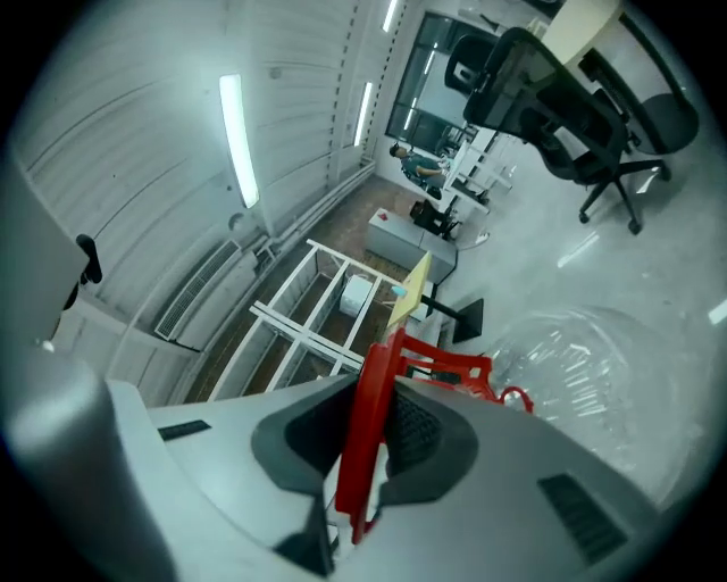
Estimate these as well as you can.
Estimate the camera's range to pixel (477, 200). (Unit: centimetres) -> 230.5 cm
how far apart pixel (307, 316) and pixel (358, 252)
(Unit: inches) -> 56.4 in
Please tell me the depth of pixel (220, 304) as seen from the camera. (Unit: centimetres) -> 169.2 cm
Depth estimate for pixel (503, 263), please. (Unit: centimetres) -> 142.5 cm
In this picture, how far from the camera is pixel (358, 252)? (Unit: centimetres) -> 298.9 cm
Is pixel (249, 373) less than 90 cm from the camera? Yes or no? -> No
